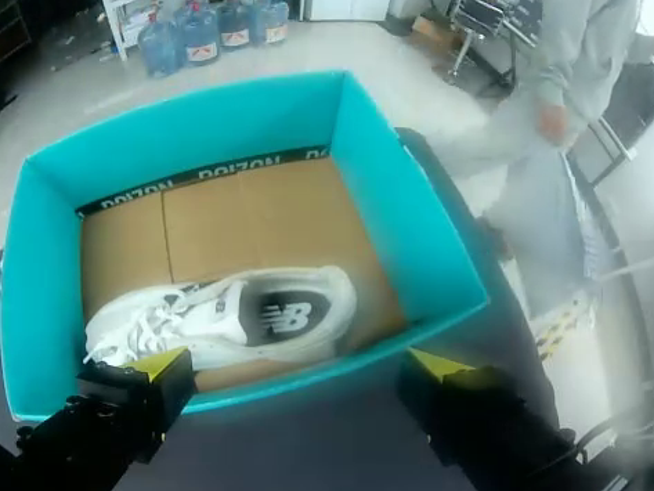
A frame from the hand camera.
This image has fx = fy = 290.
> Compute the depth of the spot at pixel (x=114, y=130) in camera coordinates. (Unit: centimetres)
23.6 centimetres
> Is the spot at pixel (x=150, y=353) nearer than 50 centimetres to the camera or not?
Yes
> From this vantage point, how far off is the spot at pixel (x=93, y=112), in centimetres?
139.4 centimetres
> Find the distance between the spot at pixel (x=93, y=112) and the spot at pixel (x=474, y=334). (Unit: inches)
92.3 inches
